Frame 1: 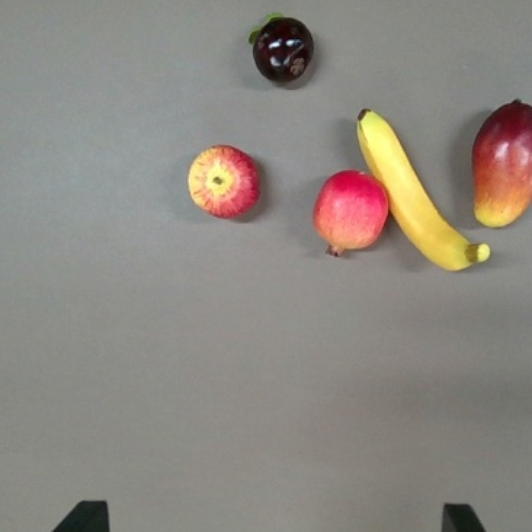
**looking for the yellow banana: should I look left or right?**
right

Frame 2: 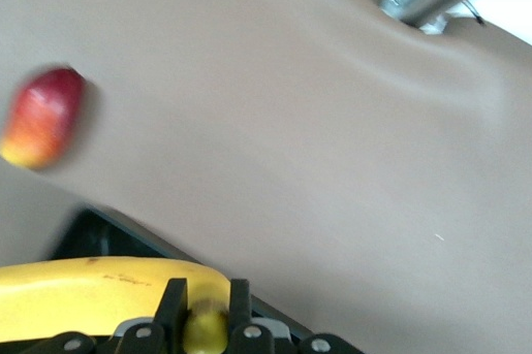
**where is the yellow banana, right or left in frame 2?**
left

